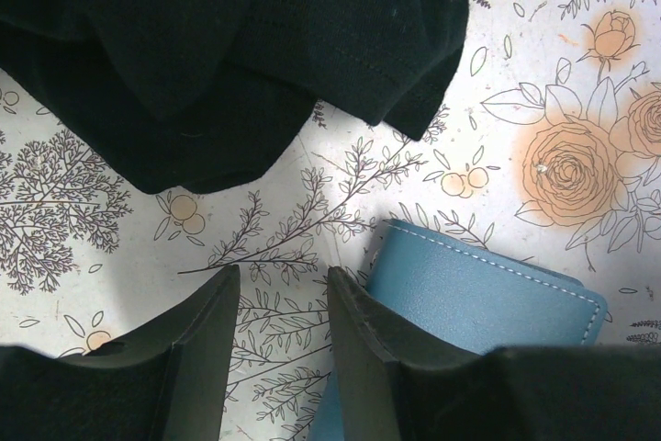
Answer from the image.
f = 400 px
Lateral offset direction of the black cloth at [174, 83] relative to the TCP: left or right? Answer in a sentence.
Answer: To grasp the black cloth at [174, 83], the jaws have to slide left.
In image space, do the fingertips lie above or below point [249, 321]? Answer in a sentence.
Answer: In the camera image, the fingertips are above point [249, 321].
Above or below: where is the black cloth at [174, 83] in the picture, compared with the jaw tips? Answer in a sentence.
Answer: In the picture, the black cloth at [174, 83] is above the jaw tips.
